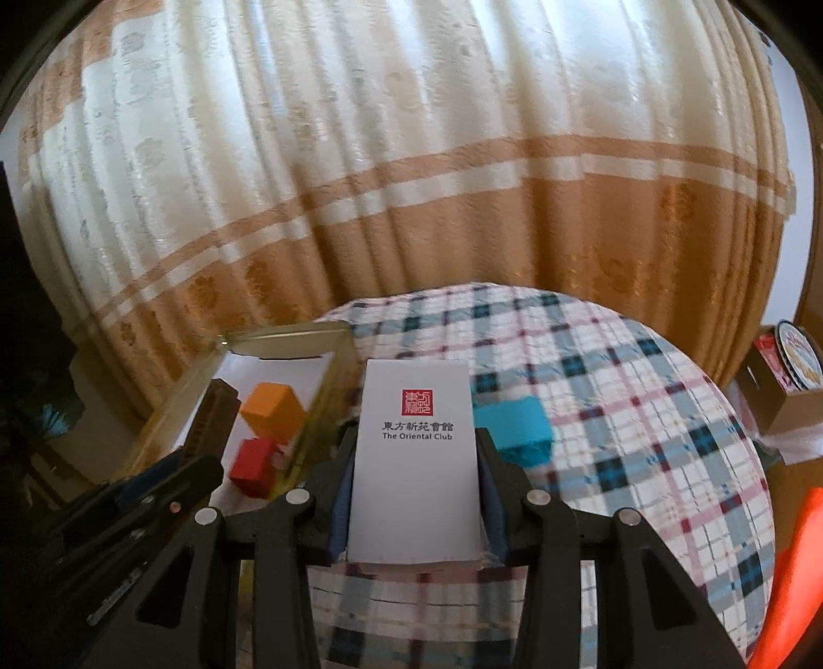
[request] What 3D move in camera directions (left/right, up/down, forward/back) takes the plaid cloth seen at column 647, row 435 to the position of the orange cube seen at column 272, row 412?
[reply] 28.3 cm to the left / 1.1 cm up / 5.9 cm forward
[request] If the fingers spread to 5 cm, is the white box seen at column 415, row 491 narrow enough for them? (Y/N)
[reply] Y
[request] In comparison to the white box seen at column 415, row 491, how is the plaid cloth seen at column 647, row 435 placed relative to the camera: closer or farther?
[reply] farther
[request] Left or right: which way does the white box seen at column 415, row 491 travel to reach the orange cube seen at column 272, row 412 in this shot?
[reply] left
